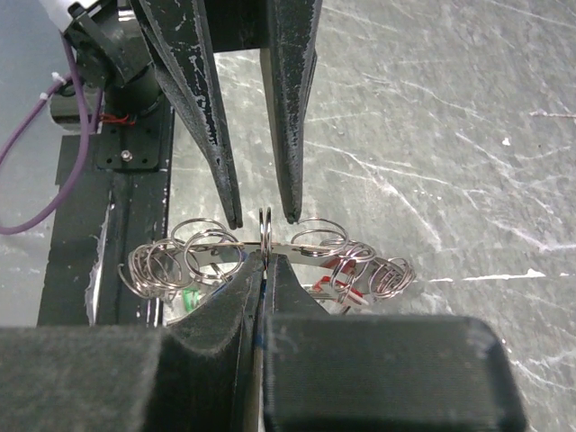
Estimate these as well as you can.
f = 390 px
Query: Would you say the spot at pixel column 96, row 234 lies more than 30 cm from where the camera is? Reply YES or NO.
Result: YES
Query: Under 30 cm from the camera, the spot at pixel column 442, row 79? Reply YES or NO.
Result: NO
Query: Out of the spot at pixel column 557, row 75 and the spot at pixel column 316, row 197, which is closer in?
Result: the spot at pixel column 316, row 197
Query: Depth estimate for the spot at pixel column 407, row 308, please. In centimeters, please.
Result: 42.5 cm
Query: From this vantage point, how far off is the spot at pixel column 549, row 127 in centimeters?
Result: 53.4 cm
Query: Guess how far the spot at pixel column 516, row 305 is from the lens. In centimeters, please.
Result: 43.7 cm
